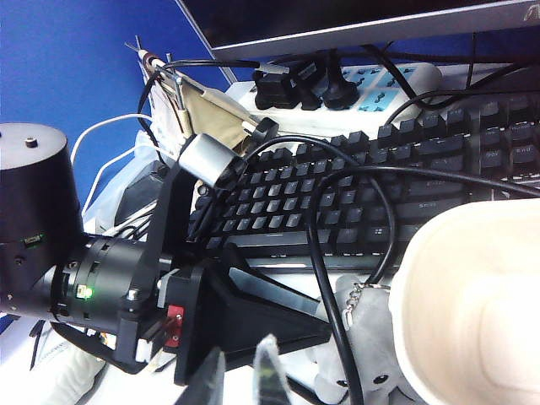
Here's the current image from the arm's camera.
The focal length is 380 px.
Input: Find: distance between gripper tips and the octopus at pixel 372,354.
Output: 14.7cm from the fingertips.
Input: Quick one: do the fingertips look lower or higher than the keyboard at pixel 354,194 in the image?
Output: The fingertips are lower in the image.
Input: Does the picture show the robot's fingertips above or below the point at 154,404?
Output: The robot's fingertips appear above the point at 154,404 in the picture.
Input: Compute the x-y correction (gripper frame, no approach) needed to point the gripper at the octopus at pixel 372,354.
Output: It's 6.3cm right and 10.6cm down in the gripper's frame.
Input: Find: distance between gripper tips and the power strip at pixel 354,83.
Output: 37.7cm from the fingertips.
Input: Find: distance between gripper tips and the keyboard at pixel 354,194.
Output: 23.8cm from the fingertips.
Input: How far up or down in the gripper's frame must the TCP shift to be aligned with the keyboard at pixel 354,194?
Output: Move 7.9cm down.
